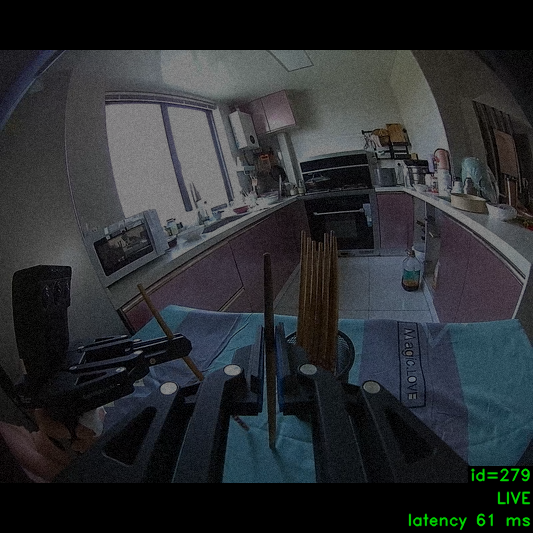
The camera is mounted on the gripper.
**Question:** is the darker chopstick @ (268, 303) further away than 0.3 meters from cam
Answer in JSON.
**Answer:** {"result": false}

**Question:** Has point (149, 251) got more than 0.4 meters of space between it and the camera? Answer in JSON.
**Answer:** {"result": true}

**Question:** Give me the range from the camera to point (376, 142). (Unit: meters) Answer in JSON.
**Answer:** {"result_m": 1.81}

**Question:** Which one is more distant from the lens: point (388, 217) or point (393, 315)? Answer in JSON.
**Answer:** {"result": "point (388, 217)"}

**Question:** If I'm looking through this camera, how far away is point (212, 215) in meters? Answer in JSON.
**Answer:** {"result_m": 1.74}

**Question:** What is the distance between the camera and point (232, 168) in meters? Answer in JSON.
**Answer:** {"result_m": 2.16}

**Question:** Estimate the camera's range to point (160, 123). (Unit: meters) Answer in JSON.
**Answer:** {"result_m": 1.31}

